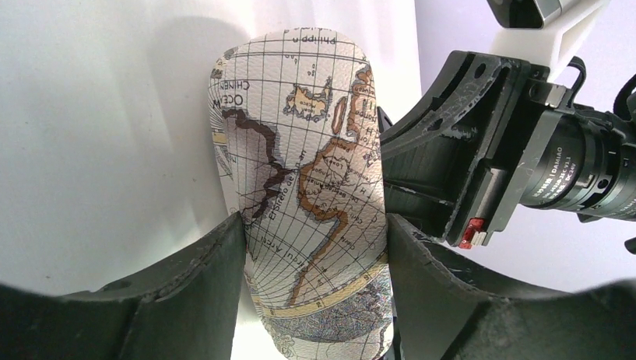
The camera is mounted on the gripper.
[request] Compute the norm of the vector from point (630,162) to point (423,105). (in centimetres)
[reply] 11.5 centimetres.
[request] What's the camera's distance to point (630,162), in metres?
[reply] 0.178 metres.
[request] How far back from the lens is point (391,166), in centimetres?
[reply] 18.3 centimetres.
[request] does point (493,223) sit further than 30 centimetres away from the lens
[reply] No.
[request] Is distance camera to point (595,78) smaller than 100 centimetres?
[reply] Yes.
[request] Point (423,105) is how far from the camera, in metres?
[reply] 0.183 metres.
